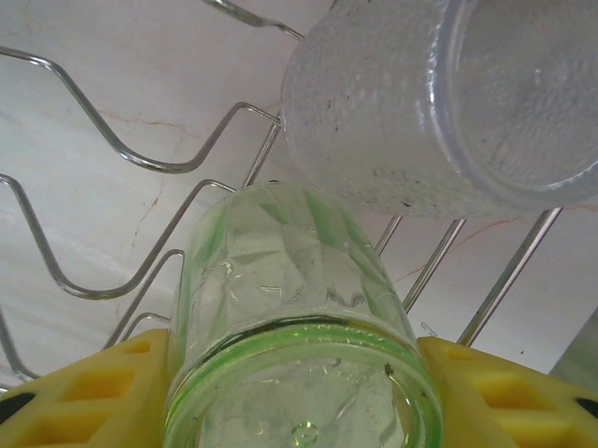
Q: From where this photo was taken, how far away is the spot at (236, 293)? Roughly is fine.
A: The camera is 0.08 m from the spot at (236, 293).
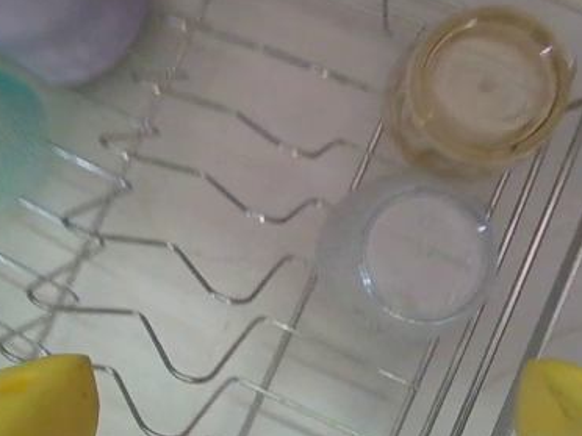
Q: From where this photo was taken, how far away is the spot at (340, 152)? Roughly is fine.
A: The camera is 0.32 m from the spot at (340, 152).
